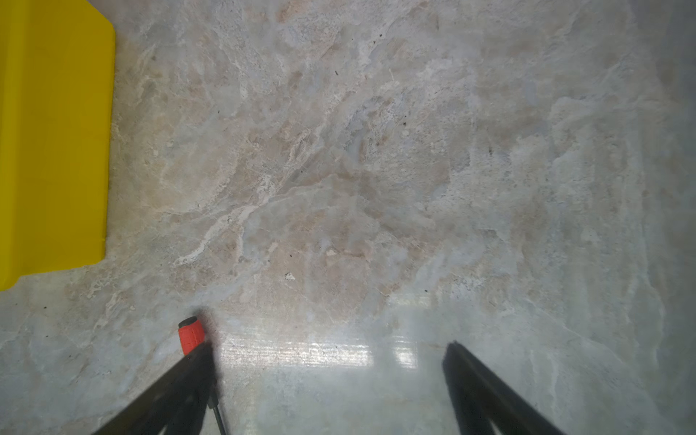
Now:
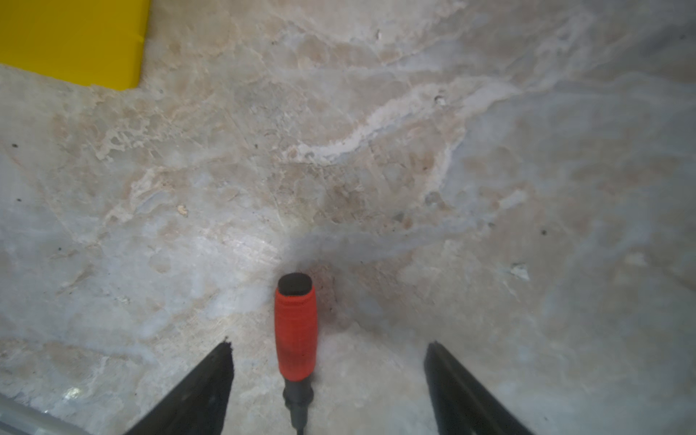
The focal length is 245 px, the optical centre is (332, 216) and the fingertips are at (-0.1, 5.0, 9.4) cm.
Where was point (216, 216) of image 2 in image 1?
[149, 304]
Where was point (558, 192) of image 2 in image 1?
[288, 237]
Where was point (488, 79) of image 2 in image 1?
[244, 206]
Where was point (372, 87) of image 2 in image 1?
[202, 224]
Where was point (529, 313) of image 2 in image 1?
[302, 294]
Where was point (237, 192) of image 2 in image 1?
[157, 289]
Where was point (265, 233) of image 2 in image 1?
[174, 304]
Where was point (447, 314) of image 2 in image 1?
[268, 310]
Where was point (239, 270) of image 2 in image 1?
[166, 328]
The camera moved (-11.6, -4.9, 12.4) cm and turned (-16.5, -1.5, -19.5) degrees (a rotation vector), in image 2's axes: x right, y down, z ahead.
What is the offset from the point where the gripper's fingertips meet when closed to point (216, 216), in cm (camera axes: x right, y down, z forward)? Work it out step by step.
Same point in image 1: (149, 304)
Lens distortion: small
With the camera's turn undone = (149, 304) rotated by (16.5, 1.5, 19.5) degrees = (156, 169)
Parallax in x = 156 - 216 = -60 px
Pixels from centre = 156 - 332 = -176 px
Depth = (focal length · move right - pixels from centre · move ahead) / parallax = (245 · (-11.6) - (-176) · 12.4) / (-60) = (-2842 - (-2182.4)) / (-60) = -659.6 / (-60) = 11.0 cm
Right of the camera = (x - centre x) · depth / focal length = (216 - 332) · 11.0 / 245 = -5.2 cm
Down from the camera = (y - centre y) · depth / focal length = (216 - 216) · 11.0 / 245 = 0.0 cm
From the fingertips = (right, down, depth) - fingertips = (-5.2, 0.0, 11.0) - (-0.1, 5.0, 9.4) = (-5.1, -5.0, 1.6) cm
If I closed now, would that point be between the fingertips? no
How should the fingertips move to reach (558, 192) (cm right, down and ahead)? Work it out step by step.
Same point in image 1: (288, 237)
Lens distortion: small
With the camera's turn undone = (288, 237) rotated by (16.5, 1.5, 19.5) degrees = (301, 152)
Parallax in x = 301 - 558 = -257 px
Pixels from centre = 301 - 332 = -31 px
Depth = (focal length · move right - pixels from centre · move ahead) / parallax = (245 · (-11.6) - (-31) · 12.4) / (-257) = (-2842 - (-384.4)) / (-257) = -2457.6 / (-257) = 9.6 cm
Right of the camera = (x - centre x) · depth / focal length = (558 - 332) · 9.6 / 245 = 8.9 cm
Down from the camera = (y - centre y) · depth / focal length = (192 - 216) · 9.6 / 245 = -0.9 cm
From the fingertips = (right, down, depth) - fingertips = (8.9, -0.9, 9.6) - (-0.1, 5.0, 9.4) = (9.0, -5.9, 0.2) cm
If I closed now, would that point be between the fingertips? no
